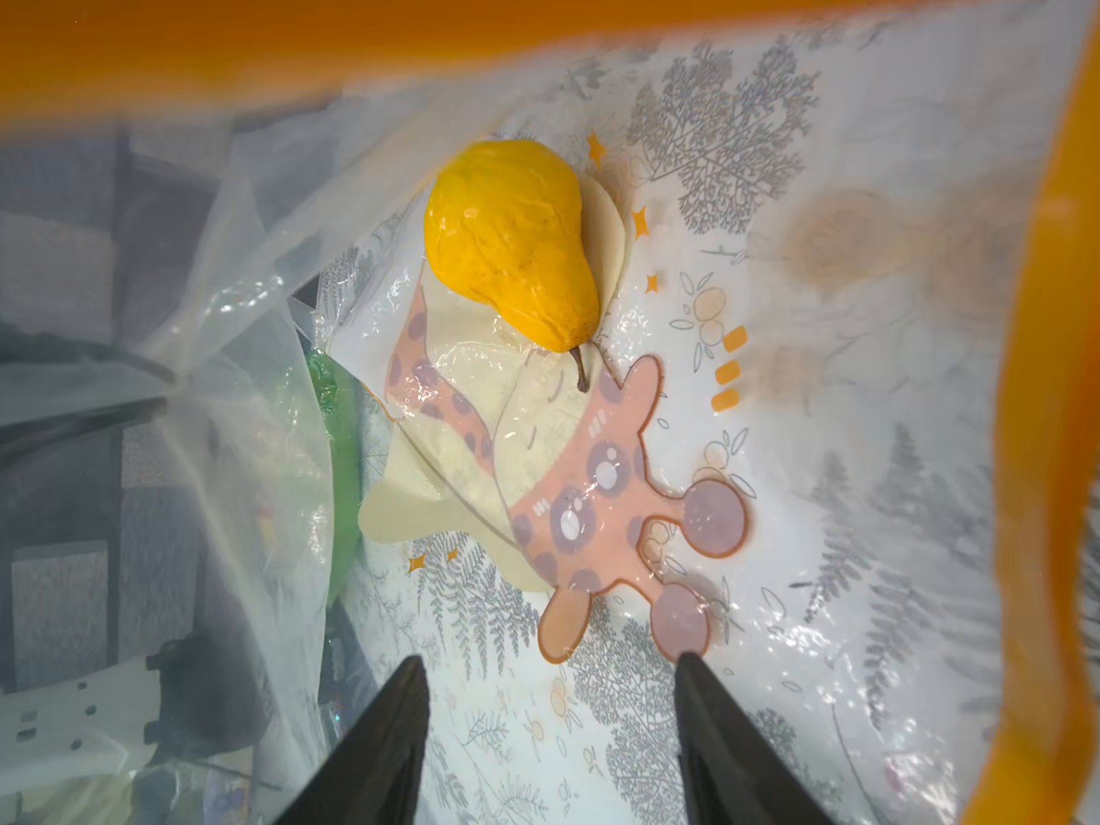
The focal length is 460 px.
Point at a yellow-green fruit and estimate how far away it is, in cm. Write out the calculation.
Position in the image: (503, 204)
Edge pixels: (430, 263), (580, 237)
Apparent size = √((580 − 430)² + (263 − 237)²) = 152 px
Actual size ≈ 6.6 cm
Distance from the camera = focal length × actual size ÷ apparent size = 460 × 6.6 ÷ 152 = 20.0 cm
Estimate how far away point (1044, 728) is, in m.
0.104
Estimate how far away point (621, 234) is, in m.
0.204
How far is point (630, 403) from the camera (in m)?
0.197
